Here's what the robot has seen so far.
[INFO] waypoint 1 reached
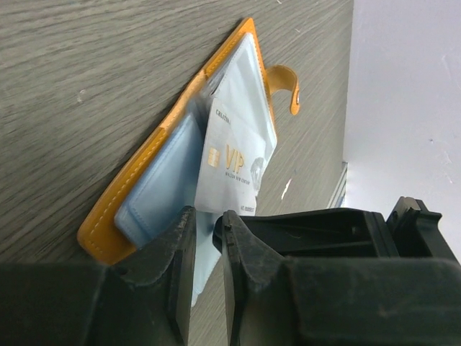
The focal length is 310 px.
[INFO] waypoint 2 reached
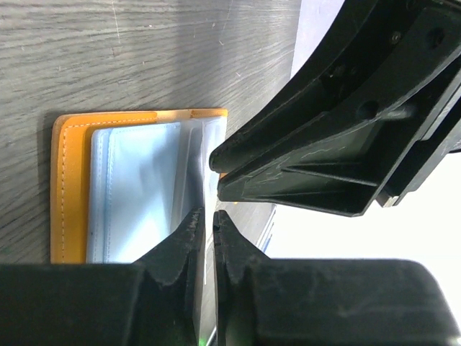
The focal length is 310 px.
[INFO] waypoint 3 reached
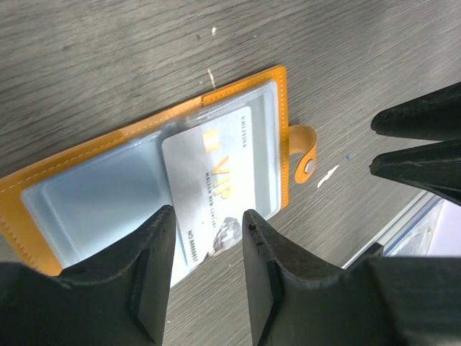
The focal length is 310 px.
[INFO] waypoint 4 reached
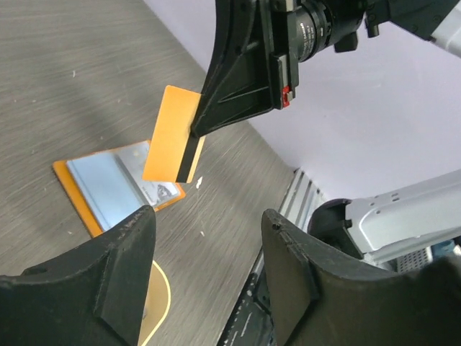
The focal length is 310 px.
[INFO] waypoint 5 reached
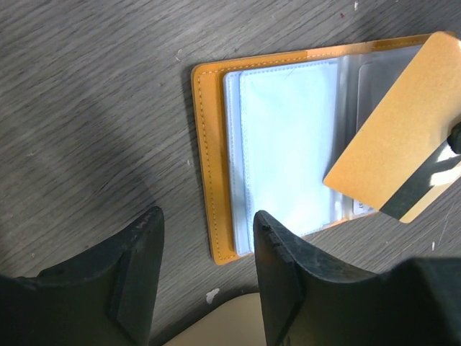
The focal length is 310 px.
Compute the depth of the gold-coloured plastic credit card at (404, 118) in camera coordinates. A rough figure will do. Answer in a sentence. In camera coordinates, the gold-coloured plastic credit card at (404, 118) has a depth of 15 cm.
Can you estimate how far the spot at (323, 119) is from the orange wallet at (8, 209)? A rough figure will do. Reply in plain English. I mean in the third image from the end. Straight-line distance, the orange wallet at (8, 209) to the spot at (323, 119): 20 cm.
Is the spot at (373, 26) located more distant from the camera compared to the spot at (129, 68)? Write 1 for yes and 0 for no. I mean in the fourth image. 0
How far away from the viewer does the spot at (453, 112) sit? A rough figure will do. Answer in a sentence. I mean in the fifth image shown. Seen from the camera, the spot at (453, 112) lies at a depth of 14 cm.
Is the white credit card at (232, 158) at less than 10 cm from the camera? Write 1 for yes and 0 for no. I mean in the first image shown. 0
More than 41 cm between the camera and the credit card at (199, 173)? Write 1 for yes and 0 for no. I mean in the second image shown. 0
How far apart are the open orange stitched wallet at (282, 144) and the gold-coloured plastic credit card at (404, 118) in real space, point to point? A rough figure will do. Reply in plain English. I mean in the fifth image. Straight-line distance, the open orange stitched wallet at (282, 144) to the gold-coloured plastic credit card at (404, 118): 6 cm.
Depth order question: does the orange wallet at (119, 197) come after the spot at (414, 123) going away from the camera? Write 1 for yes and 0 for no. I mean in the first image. 0
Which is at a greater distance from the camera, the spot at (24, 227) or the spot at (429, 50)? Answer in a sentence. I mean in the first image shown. For the spot at (24, 227) versus the spot at (429, 50), the deeper object is the spot at (429, 50).
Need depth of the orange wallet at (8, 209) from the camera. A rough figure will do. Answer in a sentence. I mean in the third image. The distance from the camera to the orange wallet at (8, 209) comes out to 11 cm.
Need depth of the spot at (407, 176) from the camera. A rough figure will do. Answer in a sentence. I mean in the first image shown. The spot at (407, 176) is at a depth of 58 cm.
